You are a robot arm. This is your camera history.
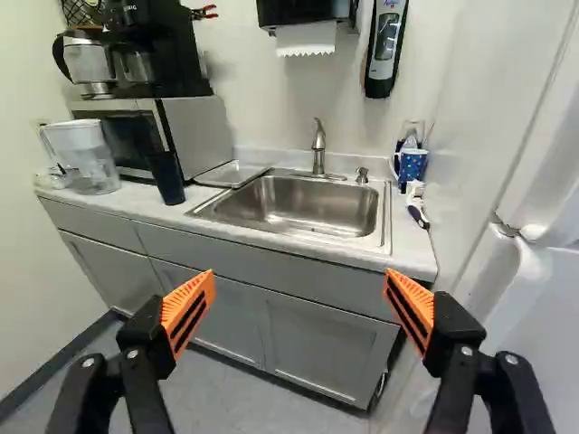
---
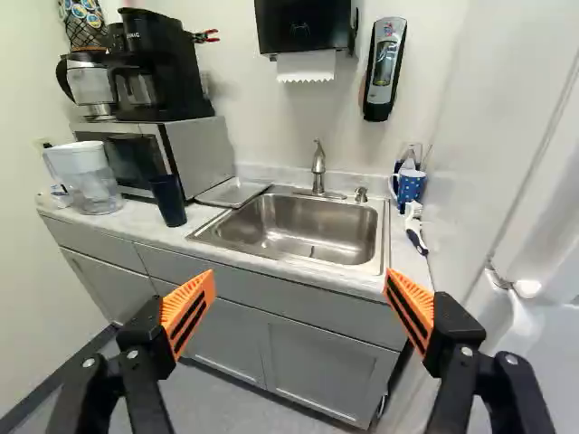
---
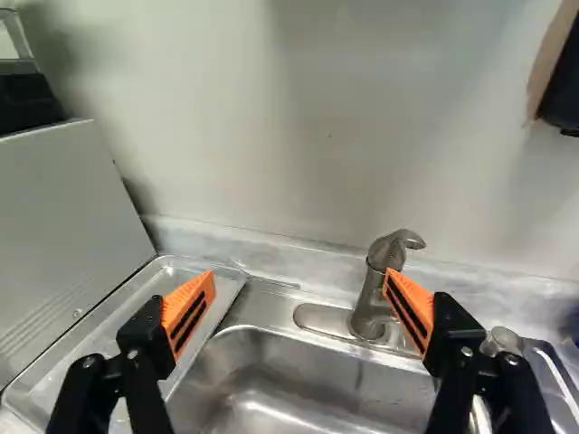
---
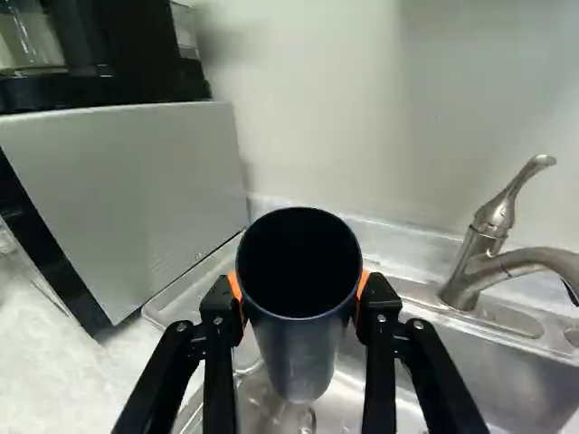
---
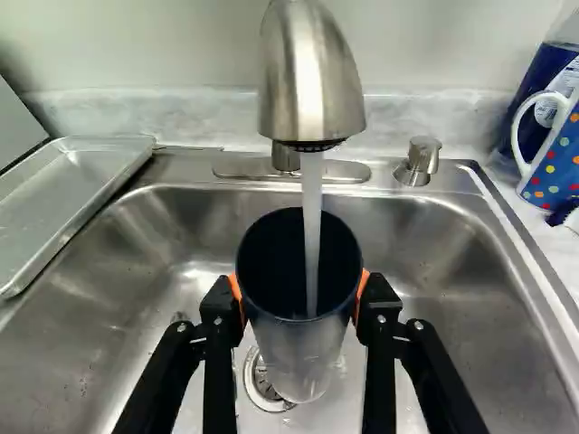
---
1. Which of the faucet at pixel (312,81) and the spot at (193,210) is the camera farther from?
The spot at (193,210).
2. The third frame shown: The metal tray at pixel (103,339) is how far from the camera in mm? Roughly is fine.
Approx. 365 mm.
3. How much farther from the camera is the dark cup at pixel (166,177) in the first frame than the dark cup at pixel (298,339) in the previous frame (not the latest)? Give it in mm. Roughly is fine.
581 mm.
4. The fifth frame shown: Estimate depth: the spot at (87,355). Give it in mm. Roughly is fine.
Approx. 292 mm.
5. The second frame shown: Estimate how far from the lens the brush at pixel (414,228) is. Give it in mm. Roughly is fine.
Approx. 702 mm.
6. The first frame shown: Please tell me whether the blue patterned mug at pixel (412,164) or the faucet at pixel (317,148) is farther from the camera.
The faucet.
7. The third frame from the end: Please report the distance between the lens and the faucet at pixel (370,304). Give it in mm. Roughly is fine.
Approx. 311 mm.
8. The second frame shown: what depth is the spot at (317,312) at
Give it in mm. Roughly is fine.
Approx. 601 mm.
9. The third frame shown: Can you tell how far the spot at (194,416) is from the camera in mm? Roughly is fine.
Approx. 346 mm.
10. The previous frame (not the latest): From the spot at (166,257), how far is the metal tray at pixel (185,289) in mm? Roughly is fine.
Approx. 80 mm.
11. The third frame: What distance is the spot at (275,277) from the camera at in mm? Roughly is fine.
Approx. 481 mm.
